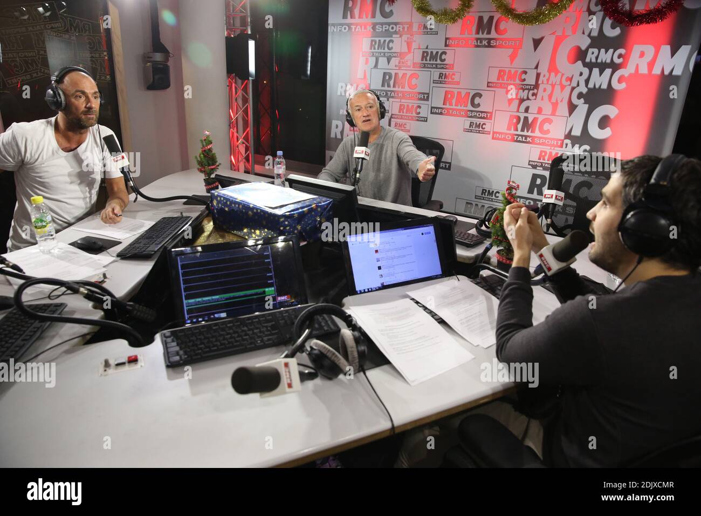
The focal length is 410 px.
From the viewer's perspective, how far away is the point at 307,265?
81.1 inches

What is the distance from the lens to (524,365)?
114 centimetres

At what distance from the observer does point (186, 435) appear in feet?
3.24

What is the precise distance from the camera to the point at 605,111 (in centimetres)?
351

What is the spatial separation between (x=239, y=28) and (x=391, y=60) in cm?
152

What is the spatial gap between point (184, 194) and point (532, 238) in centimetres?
225

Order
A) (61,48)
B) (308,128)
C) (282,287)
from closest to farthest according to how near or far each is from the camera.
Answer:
(282,287) → (61,48) → (308,128)

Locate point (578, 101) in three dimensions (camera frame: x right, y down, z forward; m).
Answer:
(1.98, -1.36, 3.59)

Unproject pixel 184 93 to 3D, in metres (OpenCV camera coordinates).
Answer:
(-1.55, -1.54, 3.87)

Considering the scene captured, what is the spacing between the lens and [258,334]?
1.33m

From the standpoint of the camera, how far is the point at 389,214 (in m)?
2.15

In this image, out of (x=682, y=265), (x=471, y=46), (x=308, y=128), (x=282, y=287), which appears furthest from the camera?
(x=308, y=128)

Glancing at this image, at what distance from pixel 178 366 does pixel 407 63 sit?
3899 millimetres

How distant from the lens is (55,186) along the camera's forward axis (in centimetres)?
223

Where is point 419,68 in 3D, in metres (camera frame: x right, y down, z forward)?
(0.69, -1.90, 4.13)

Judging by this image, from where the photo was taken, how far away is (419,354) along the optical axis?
1.30 m

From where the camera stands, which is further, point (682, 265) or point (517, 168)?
point (517, 168)

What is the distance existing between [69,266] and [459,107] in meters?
3.56

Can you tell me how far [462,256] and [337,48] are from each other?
11.1ft

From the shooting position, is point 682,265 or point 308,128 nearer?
point 682,265

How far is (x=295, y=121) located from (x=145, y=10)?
1.75m

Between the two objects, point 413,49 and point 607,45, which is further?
point 413,49

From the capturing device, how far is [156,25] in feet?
12.8
